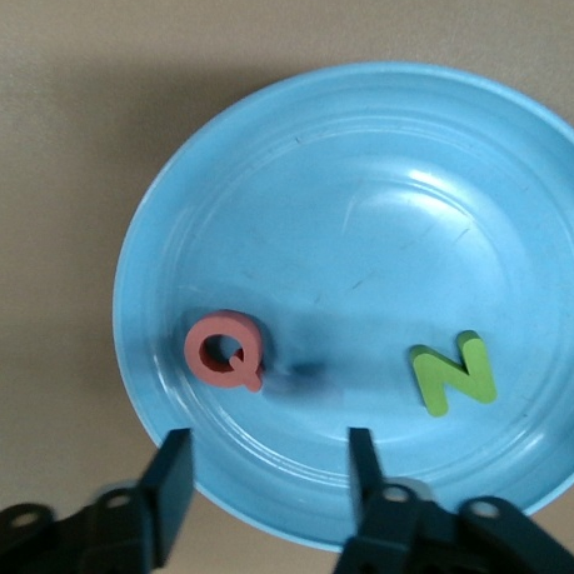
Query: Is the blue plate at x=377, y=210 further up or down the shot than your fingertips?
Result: In the shot, the blue plate at x=377, y=210 appears further up.
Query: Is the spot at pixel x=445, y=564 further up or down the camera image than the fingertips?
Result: The spot at pixel x=445, y=564 is further down in the camera image.
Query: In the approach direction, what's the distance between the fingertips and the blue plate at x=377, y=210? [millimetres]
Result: 29 millimetres.
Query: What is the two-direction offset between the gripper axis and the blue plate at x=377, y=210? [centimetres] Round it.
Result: It's 4 centimetres right and 8 centimetres up.
